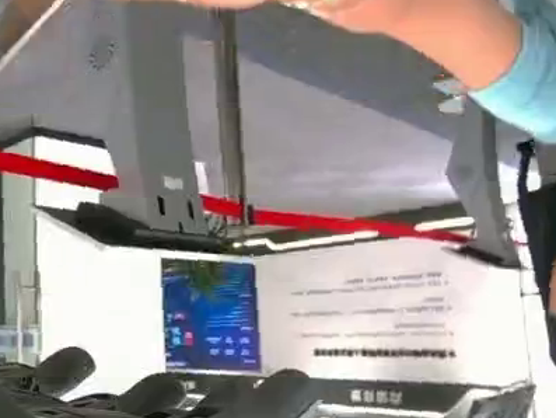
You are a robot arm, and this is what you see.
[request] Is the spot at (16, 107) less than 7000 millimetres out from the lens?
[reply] Yes
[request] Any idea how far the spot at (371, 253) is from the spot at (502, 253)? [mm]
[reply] 4096 millimetres
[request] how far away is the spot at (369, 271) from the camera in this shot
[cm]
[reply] 703.7 centimetres
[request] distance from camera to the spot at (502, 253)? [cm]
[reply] 297.9 centimetres
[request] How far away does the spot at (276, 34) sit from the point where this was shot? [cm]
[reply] 253.0 centimetres
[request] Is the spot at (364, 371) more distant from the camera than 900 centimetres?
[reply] No
